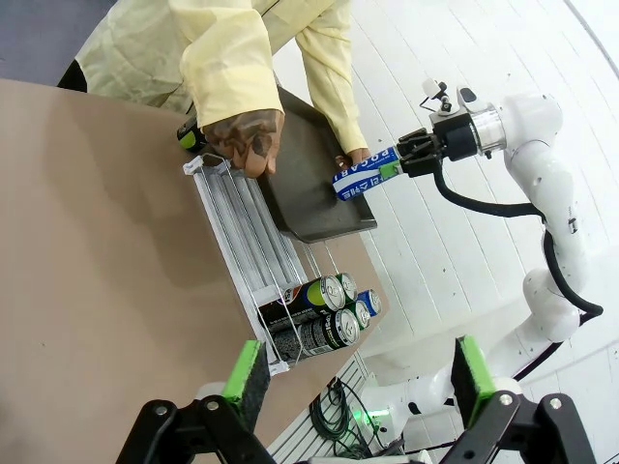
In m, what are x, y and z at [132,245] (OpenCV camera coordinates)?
(-0.230, 0.011, 0.417)

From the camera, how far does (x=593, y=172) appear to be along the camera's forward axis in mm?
1425

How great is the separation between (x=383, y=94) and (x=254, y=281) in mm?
1717

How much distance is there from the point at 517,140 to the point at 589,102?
159.4 centimetres

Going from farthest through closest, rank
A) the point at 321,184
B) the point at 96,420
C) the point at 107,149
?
the point at 321,184 → the point at 107,149 → the point at 96,420

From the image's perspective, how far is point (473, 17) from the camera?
1633 mm

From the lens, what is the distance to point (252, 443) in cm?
8.2

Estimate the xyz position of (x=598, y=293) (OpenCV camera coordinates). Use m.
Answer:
(1.574, 0.310, 1.430)

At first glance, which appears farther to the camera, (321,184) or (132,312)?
(321,184)

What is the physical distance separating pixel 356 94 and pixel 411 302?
50.70 inches

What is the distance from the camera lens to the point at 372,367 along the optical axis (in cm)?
211.0

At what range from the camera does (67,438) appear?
0.792 ft

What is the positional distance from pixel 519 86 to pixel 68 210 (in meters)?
2.06

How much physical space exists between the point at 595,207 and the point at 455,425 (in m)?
1.61

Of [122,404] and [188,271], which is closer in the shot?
[122,404]

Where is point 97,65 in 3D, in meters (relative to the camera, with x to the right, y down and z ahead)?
(-0.404, -0.326, 0.526)

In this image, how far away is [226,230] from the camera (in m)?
0.58

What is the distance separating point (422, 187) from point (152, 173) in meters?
1.64

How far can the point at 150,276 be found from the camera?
42.3 centimetres

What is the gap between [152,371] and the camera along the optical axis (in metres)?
0.36

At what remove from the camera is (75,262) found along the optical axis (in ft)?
1.10

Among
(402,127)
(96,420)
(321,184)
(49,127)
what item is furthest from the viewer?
(402,127)
